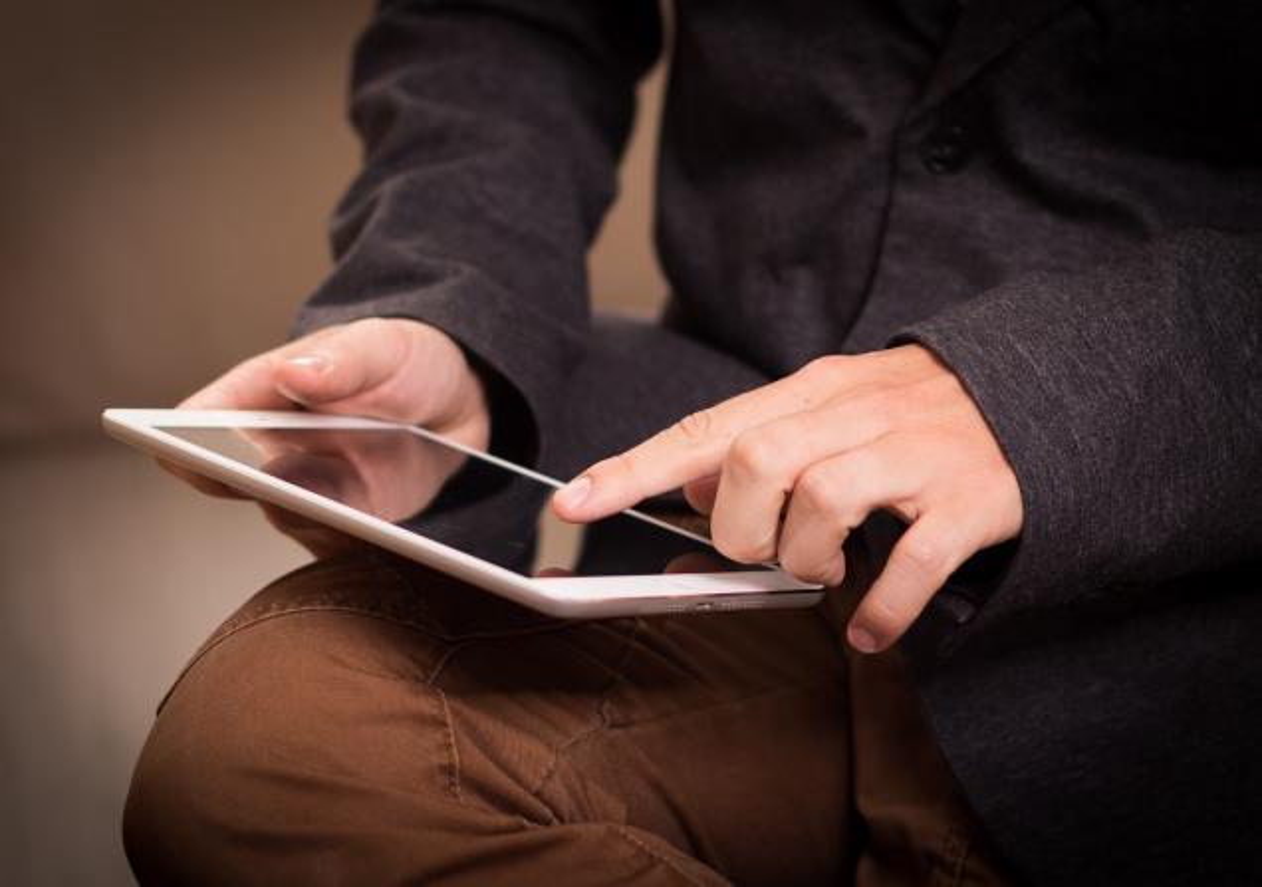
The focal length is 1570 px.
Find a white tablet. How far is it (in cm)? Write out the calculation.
Location: (455, 510)
Edge pixels: (110, 409), (818, 600)
Size in pixels = √((818 − 110)² + (600 − 409)²) = 733 px
Physical size ≈ 25.5 cm
Distance = focal length × physical size / size in pixels = 1570 × 25.5 / 733 = 54.6 cm
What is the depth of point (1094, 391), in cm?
50.1
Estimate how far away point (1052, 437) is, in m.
0.49
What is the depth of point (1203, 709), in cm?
55.0
